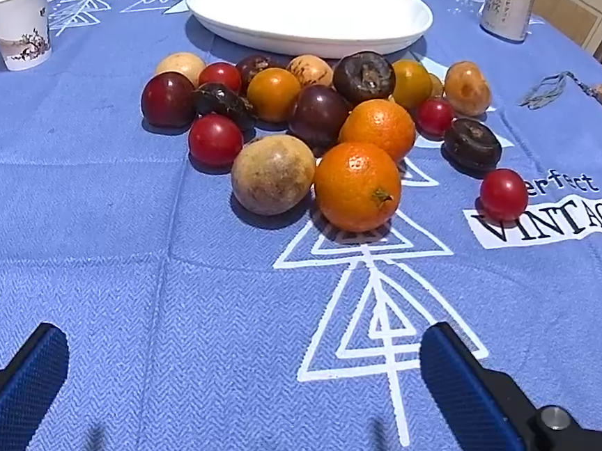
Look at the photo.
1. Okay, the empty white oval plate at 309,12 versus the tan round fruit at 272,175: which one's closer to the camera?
The tan round fruit.
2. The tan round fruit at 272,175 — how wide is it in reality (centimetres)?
4.2 centimetres.
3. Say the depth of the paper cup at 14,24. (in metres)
0.345 metres.
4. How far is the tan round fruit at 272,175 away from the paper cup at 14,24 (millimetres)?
316 millimetres.
